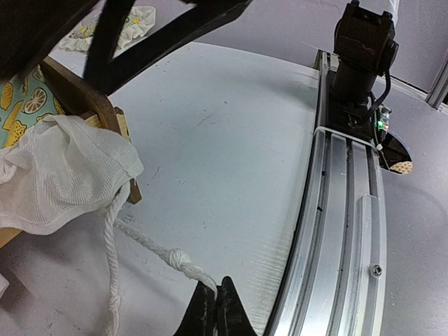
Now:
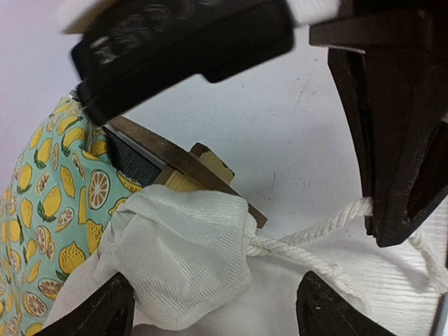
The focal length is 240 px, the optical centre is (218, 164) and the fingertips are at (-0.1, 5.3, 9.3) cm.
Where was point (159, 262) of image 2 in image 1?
[58, 163]
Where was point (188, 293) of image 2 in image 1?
[67, 196]
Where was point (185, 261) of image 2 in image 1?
[74, 171]
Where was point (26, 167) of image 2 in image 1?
out of view
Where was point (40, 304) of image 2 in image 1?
out of view
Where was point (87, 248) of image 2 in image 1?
[1, 145]
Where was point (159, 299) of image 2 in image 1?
[45, 193]
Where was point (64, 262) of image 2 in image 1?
out of view
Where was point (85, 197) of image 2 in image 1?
[19, 108]
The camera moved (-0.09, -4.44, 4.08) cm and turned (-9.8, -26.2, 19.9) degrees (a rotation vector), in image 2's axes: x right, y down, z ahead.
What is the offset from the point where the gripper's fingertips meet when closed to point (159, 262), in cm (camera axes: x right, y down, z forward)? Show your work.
Same point in image 1: (58, 163)
Lens distortion: significant, but it mostly cancels in the depth
Corrected for the turn = (58, 163) rotated by (9.8, 26.2, -19.9) degrees = (186, 154)
Shift in y = 154 − 262 = -108 px
Pixels from centre = 154 − 164 = -10 px
Depth = (focal length × move down − pixels from centre × move ahead) / shift = (240 × (-4.44) − (-10) × 4.08) / (-108) = (-1065.6 − (-40.8)) / (-108) = -1024.8 / (-108) = 9.5 cm
Right of the camera ≈ -2.5 cm
Down from the camera ≈ 4.3 cm
From the fingertips = (right, down, depth) − fingertips = (-2.5, 4.3, 9.5) − (-0.1, 5.3, 9.3) = (-2.4, -1.0, 0.2) cm
Would the fingertips close on that exact spot? maybe
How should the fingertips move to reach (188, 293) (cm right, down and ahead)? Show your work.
Same point in image 1: (67, 196)
Lens distortion: significant, but it mostly cancels in the depth
Corrected for the turn = (67, 196) rotated by (9.8, 26.2, -19.9) degrees = (202, 178)
Shift in y = 178 − 293 = -115 px
Pixels from centre = 178 − 164 = 14 px
Depth = (focal length × move down − pixels from centre × move ahead) / shift = (240 × (-4.44) − 14 × 4.08) / (-115) = (-1065.6 − 57.12) / (-115) = -1122.72 / (-115) = 9.8 cm
Right of the camera ≈ -1.4 cm
Down from the camera ≈ 5.9 cm
From the fingertips = (right, down, depth) − fingertips = (-1.4, 5.9, 9.8) − (-0.1, 5.3, 9.3) = (-1.3, 0.6, 0.5) cm
Would the fingertips close on that exact spot? yes
